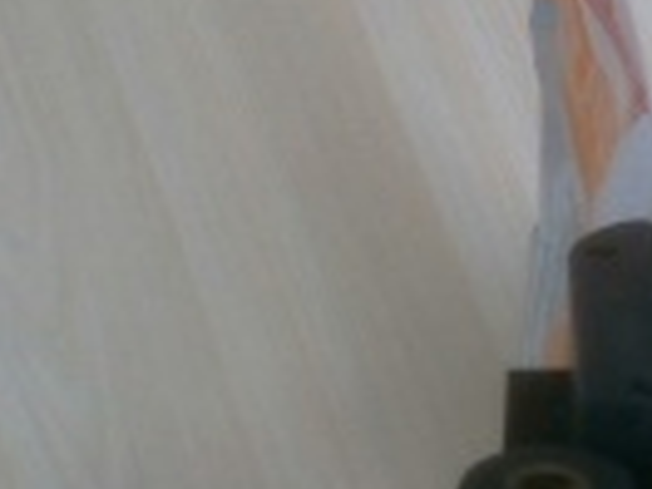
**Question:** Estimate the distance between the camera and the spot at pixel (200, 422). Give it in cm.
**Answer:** Approx. 34.6 cm.

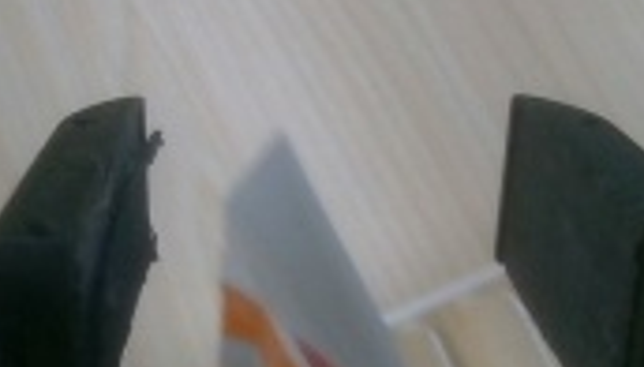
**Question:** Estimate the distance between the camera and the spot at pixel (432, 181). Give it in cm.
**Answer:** Approx. 33.9 cm.

